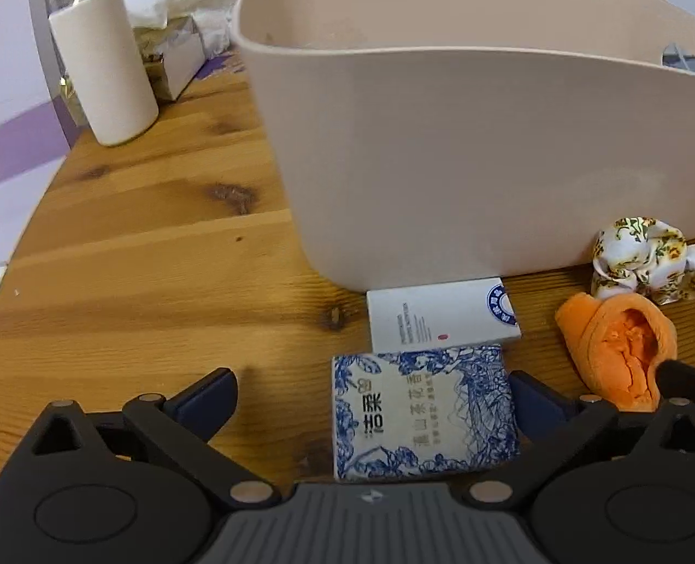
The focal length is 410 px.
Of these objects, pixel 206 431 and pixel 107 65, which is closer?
pixel 206 431

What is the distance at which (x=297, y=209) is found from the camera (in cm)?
14.9

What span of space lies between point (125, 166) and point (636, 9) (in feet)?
1.41

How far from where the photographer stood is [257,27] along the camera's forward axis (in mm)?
160

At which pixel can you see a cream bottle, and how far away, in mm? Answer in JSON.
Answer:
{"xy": [100, 66], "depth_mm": 244}

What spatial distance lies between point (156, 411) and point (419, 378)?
0.286ft

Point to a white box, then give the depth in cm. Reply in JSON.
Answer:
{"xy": [442, 320], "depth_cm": 15.9}

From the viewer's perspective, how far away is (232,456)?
0.15m

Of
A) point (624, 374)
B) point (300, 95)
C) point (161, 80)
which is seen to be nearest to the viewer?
point (300, 95)

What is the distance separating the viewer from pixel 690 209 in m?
0.15

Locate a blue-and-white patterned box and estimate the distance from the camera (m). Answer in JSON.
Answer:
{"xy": [420, 410], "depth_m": 0.131}

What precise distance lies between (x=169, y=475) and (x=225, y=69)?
0.41 metres

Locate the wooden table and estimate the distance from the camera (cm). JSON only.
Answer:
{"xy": [152, 258], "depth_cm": 21.5}

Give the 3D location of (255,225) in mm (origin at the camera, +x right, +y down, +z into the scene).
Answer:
(-52, -31, 223)

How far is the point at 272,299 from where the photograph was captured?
7.53 inches

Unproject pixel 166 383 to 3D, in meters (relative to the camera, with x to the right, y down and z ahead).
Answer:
(-0.082, 0.046, 0.168)

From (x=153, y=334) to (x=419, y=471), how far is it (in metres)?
0.14

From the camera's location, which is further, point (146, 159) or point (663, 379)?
point (146, 159)

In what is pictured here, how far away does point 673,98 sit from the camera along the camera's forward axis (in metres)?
0.09

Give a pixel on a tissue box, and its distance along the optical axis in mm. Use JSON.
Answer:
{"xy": [174, 55], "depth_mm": 322}

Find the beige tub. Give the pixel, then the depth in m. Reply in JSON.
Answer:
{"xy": [481, 137], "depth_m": 0.106}

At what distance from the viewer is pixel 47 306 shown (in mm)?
202

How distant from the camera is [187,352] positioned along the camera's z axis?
0.18 m
